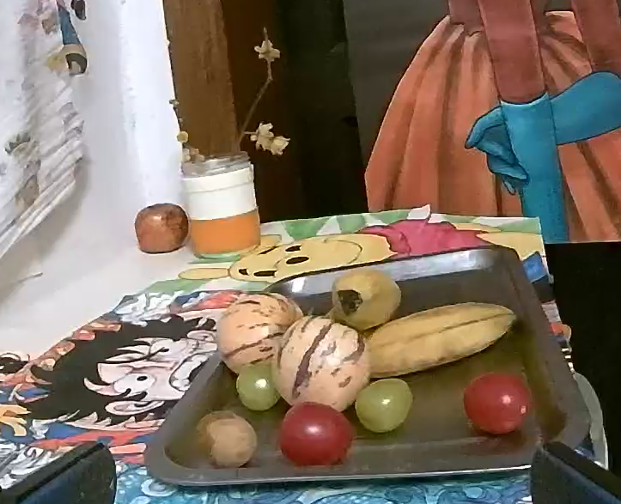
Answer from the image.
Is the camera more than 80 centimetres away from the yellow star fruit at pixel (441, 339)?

nope

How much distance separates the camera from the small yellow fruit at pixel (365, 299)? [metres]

0.322 metres

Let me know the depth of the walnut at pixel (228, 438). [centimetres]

28.0 centimetres

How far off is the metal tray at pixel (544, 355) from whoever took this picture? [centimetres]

31.7 centimetres

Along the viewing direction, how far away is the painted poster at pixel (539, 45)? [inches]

33.5 inches

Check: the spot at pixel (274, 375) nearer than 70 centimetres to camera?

yep

